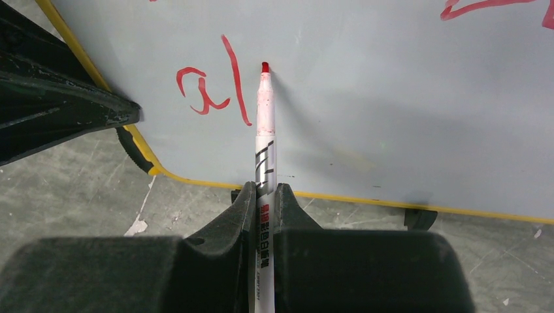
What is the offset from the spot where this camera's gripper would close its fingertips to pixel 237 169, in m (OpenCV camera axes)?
(-0.028, -0.008, 0.064)

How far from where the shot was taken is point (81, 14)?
12.5 cm

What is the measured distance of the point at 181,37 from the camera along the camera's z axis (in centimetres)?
13.0

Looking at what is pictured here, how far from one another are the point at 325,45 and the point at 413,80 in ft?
0.149

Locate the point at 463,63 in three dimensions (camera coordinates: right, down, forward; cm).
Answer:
(7.8, -4.0, 12.1)

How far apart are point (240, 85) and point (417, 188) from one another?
14.8cm

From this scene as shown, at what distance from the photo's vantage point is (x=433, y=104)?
0.142m

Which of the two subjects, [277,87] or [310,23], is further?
[277,87]

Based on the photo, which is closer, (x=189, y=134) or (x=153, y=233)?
(x=189, y=134)

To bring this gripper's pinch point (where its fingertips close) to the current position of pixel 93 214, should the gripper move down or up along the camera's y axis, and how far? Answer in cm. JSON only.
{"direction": "down", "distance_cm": 4.0}

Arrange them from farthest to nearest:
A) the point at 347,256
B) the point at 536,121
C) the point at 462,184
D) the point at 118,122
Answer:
the point at 462,184 > the point at 118,122 > the point at 536,121 > the point at 347,256

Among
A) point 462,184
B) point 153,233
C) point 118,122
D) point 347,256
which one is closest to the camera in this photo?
point 347,256

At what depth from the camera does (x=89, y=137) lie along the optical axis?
275mm

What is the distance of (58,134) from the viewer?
150mm

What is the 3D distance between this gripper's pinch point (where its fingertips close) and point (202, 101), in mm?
64

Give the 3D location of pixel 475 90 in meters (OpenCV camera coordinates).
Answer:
(0.091, -0.031, 0.132)

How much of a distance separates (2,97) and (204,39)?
92mm

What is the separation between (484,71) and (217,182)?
0.190 m

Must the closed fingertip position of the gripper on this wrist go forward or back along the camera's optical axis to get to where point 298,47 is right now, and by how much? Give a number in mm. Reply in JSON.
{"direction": "back", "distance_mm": 22}

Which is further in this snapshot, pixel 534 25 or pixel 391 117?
pixel 391 117

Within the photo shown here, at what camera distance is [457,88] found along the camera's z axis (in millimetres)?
132

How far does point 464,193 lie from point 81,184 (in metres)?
0.339

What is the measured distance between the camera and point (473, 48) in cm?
11.5

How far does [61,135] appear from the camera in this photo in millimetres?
151

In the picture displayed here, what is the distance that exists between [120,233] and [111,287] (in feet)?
0.949

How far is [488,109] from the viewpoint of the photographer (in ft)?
0.459

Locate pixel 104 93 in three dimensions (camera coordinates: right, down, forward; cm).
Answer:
(-9.5, -3.3, 15.1)
